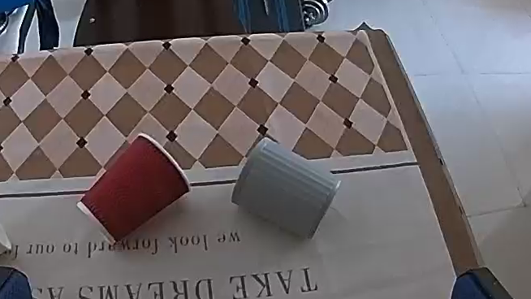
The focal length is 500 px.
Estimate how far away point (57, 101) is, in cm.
69.6
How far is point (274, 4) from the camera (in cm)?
180.6
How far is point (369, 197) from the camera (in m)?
0.625
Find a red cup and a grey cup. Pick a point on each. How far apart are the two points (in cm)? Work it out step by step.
Red cup: pixel (144, 179), depth ≈ 54.1 cm
Grey cup: pixel (283, 190), depth ≈ 54.1 cm
Offset in the image plane ≈ 15.3 cm
Depth offset = 54.1 − 54.1 = 0.0 cm
Distance = √(offset in the image plane² + depth offset²) = √(15.3² + 0.0²) = 15.3 cm
